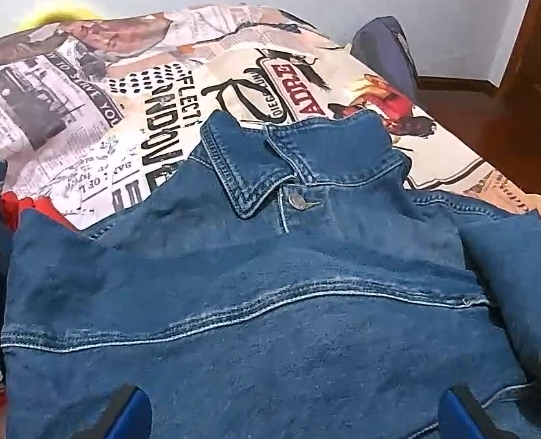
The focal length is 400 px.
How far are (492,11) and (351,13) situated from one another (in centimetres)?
84.7

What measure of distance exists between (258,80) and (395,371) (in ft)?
1.436

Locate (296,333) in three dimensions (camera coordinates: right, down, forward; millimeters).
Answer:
(15, 65, 220)

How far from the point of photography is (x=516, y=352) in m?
0.220

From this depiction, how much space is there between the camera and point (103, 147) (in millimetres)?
481

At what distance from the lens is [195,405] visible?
0.642 ft

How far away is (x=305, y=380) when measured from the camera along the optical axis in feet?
0.654

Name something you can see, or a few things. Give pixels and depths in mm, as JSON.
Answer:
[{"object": "blue denim jacket", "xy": [294, 306], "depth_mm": 231}, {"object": "newspaper-print bedspread", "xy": [164, 80], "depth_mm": 551}]

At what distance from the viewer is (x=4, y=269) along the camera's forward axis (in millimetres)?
229

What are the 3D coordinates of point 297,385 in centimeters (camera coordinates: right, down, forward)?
(1.4, 8.8, 19.8)

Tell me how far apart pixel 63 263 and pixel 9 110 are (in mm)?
345

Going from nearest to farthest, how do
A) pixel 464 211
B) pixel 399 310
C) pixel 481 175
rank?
1. pixel 399 310
2. pixel 464 211
3. pixel 481 175

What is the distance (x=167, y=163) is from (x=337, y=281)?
22.0 cm

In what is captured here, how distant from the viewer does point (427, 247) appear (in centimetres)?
31.7

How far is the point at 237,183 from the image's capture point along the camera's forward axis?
0.319m

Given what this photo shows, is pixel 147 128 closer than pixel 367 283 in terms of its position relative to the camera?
No

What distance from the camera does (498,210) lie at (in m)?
0.370

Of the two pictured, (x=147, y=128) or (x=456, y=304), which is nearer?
(x=456, y=304)
